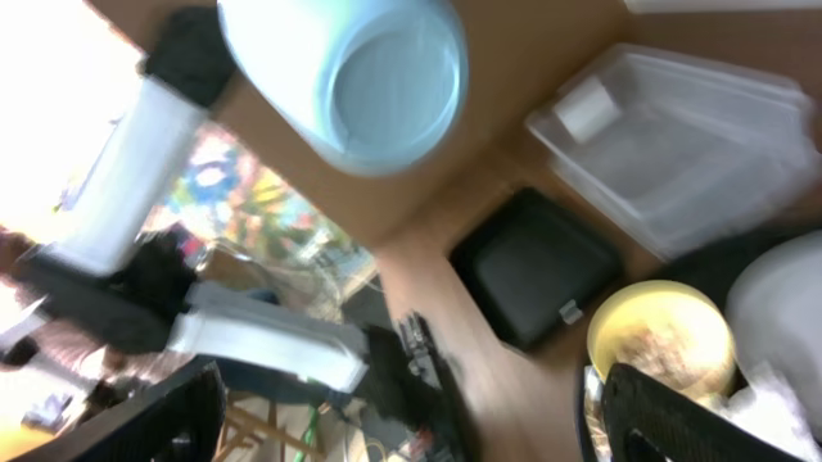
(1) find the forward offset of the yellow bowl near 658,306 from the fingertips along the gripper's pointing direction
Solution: approximately 0.289 meters
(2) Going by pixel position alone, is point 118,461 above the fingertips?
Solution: no
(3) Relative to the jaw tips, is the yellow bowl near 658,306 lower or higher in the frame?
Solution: higher
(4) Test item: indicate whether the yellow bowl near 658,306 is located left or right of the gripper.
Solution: right
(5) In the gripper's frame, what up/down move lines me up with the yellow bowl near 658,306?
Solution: 0.180 meters down
